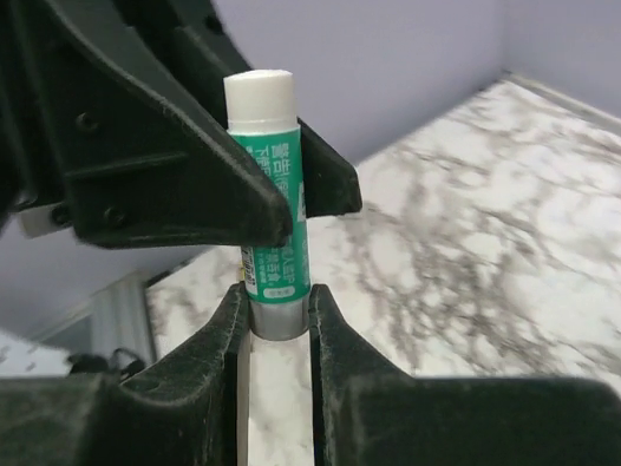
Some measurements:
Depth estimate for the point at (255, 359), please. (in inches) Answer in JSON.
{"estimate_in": 23.6}
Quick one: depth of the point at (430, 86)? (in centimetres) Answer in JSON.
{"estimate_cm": 80.6}
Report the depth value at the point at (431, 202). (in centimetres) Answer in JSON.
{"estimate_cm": 67.3}
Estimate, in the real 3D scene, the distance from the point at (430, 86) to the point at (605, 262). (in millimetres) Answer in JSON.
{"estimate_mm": 424}
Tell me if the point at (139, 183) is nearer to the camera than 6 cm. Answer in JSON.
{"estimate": false}
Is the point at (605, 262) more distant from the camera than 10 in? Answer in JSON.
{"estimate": true}
